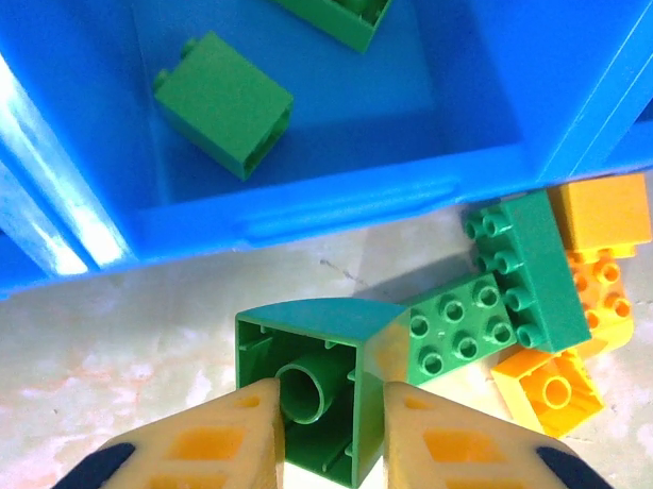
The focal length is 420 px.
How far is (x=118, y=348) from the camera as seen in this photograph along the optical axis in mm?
168

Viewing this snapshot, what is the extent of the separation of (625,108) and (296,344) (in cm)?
11.7

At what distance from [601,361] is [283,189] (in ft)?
0.590

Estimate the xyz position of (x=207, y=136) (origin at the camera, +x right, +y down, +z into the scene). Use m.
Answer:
(-0.041, -0.038, 0.146)

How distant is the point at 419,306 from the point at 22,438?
0.164 m

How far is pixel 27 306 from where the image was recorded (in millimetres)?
164

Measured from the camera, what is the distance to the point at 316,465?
0.089 m

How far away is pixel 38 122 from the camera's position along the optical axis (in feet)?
0.256

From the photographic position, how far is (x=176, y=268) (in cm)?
17.4

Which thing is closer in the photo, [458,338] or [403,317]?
[403,317]

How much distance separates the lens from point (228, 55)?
0.487ft

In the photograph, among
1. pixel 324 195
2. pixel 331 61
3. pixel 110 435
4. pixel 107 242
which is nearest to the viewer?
pixel 107 242

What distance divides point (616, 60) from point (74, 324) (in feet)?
0.662

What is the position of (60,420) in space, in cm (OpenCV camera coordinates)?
(-10.5, 6.9, 16.3)

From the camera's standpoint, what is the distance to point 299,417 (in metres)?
0.087

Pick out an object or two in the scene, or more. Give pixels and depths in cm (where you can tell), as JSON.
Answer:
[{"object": "green brick", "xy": [307, 343]}, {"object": "sorted greens", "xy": [224, 104], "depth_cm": 14.7}]

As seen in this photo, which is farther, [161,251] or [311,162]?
[311,162]

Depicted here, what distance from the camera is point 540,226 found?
166 millimetres
